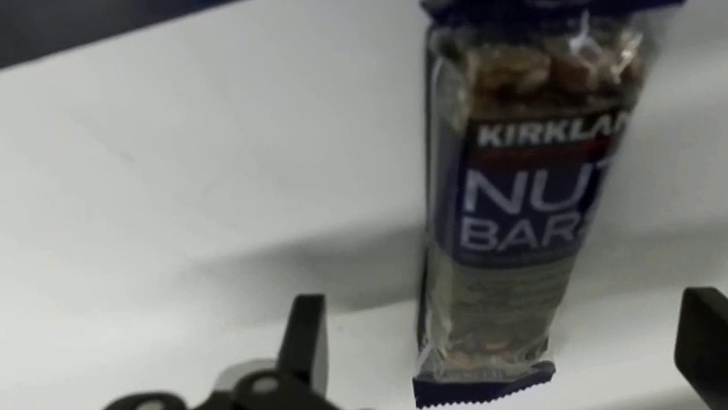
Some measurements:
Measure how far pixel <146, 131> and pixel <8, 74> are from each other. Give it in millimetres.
23 mm

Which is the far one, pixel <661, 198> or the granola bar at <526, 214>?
pixel <661, 198>

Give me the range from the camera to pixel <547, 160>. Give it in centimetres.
11.7 cm

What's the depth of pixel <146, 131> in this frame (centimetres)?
12.1 cm

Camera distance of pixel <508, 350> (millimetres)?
175 mm

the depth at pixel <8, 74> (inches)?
4.3 in

